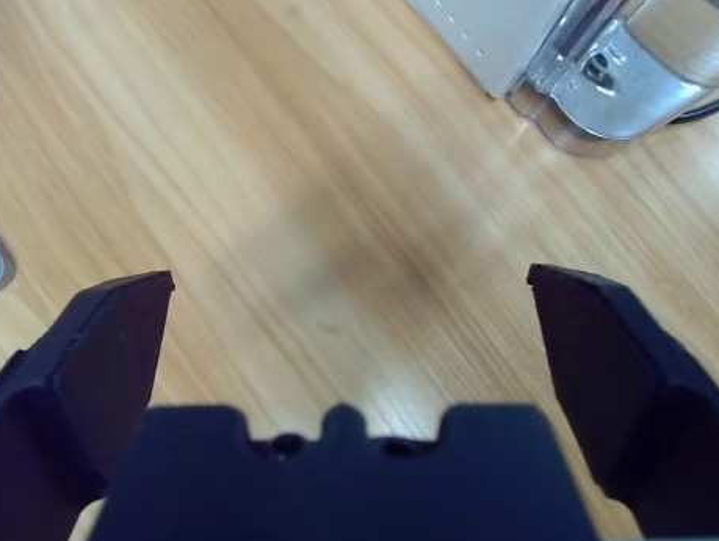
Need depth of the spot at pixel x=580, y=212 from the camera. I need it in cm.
Estimated at 26.5cm.

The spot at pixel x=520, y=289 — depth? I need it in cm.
Close to 25.7cm.

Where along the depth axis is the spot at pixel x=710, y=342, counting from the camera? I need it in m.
The depth is 0.256m.

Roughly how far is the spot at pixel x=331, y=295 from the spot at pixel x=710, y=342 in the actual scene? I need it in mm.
207mm or so.

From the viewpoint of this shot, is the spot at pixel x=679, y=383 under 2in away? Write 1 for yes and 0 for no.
0

